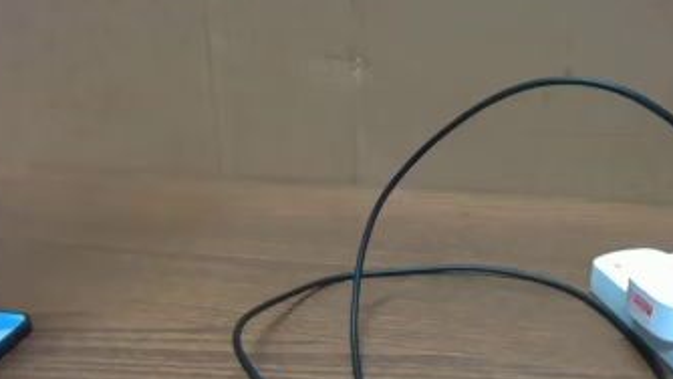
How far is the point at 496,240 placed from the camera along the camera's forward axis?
541mm

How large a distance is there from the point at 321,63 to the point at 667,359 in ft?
1.307

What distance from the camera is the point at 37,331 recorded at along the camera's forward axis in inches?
18.06

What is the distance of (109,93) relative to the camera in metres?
0.708

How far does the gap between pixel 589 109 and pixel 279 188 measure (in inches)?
12.07

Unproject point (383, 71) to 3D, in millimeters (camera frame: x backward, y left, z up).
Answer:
(-614, -46, 110)

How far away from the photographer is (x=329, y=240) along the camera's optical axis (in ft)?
1.831

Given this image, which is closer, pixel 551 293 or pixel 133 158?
pixel 551 293

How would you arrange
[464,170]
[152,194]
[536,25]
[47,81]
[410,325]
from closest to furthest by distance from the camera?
1. [410,325]
2. [536,25]
3. [464,170]
4. [152,194]
5. [47,81]

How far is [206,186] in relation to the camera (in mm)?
682

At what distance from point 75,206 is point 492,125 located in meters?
0.407

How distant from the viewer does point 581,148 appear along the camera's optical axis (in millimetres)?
589

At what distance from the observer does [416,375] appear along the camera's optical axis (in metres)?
0.390

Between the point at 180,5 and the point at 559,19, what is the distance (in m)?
0.355

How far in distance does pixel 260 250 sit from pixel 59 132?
0.335 metres

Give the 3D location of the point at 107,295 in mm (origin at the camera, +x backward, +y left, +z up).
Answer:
(-495, 168, -79)

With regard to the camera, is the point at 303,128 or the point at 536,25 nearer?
the point at 536,25

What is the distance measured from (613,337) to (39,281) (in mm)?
425

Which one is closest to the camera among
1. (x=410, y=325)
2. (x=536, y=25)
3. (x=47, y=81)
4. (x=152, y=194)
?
(x=410, y=325)

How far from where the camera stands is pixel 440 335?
42.5 cm

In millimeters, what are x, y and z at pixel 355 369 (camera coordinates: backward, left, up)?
(-394, -12, -110)

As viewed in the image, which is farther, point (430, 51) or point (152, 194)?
point (152, 194)

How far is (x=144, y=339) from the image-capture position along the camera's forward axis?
441mm
